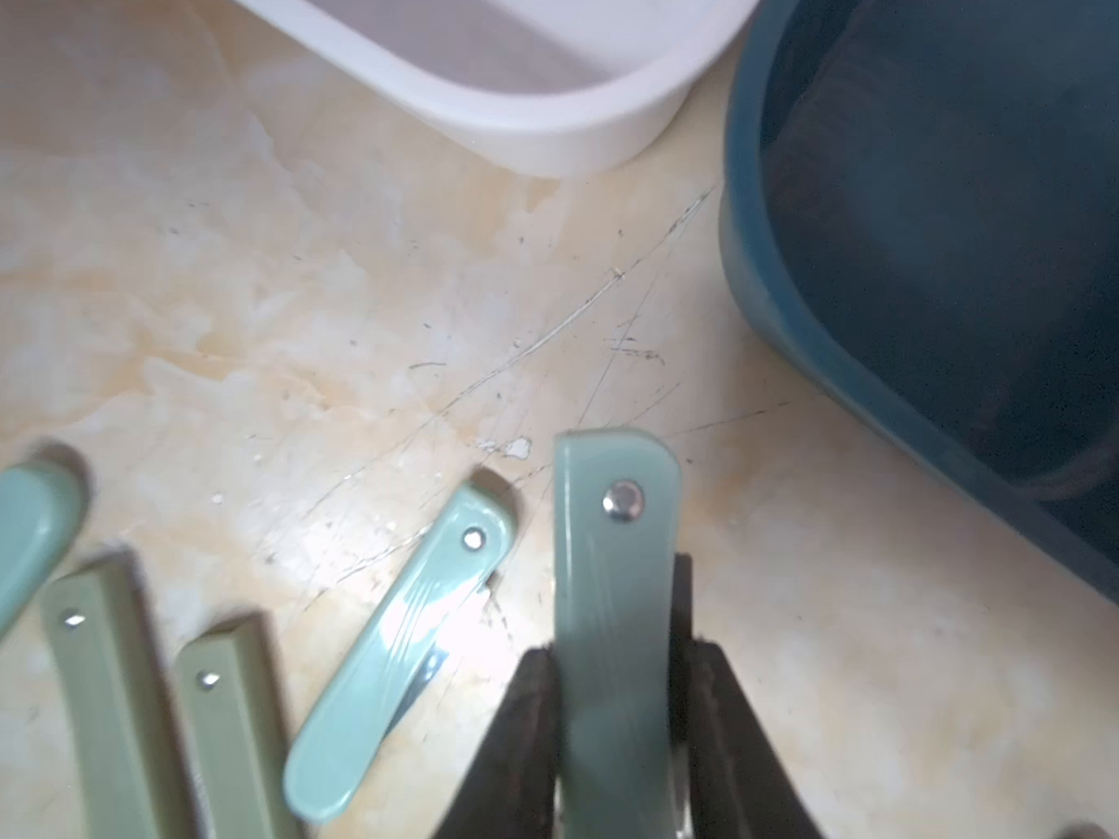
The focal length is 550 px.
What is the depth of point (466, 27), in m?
0.158
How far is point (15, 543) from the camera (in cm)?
15.0
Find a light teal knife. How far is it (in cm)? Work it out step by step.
Location: (468, 542)
Endpoints: (294, 813), (493, 498)
Size in the image = sqrt((493 - 294)^2 + (813 - 498)^2) = 373 px
Real size ≈ 9.9 cm
Distance from the camera = focal length * real size / size in the image = 550 * 9.9 / 373 = 14.6 cm
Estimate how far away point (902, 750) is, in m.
0.168
